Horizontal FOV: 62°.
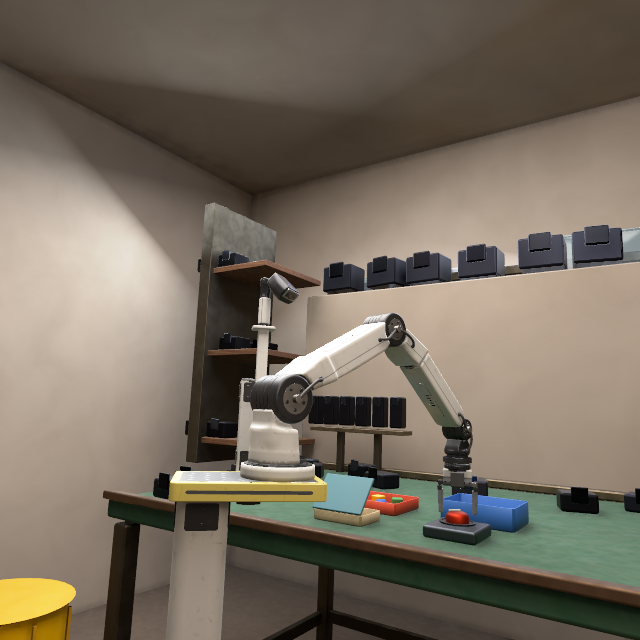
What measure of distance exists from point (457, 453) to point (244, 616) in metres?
2.229

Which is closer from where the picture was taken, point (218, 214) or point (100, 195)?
point (218, 214)

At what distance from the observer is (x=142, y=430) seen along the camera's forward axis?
10.842ft

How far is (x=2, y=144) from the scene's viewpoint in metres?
2.708

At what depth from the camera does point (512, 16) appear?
2289 mm

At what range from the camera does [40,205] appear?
2854mm

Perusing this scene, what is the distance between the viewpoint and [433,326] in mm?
2668

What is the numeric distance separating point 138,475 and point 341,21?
108.14 inches

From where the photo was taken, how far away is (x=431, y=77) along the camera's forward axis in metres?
2.725

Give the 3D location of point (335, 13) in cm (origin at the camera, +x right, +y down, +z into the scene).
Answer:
(6.8, -134.0, 230.9)

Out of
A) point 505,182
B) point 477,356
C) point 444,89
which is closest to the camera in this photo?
point 477,356

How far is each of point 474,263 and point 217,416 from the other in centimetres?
156.3

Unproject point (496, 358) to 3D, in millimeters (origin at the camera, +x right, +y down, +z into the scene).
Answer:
(825, 180, 2468)

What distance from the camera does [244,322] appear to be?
3.056 metres

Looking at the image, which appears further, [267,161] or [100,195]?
[267,161]

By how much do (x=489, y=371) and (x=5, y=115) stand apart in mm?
2759

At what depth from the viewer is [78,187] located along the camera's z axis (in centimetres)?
304.6

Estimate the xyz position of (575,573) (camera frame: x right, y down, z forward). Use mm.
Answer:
(491, 487, 1014)

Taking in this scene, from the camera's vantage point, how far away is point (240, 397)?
1175 mm

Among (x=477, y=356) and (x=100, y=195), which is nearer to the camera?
(x=477, y=356)

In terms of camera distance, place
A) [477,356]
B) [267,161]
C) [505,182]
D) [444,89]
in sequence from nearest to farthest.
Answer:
[477,356] → [444,89] → [505,182] → [267,161]

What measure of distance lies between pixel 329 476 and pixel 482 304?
1403mm

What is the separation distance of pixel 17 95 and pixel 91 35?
61.0 cm
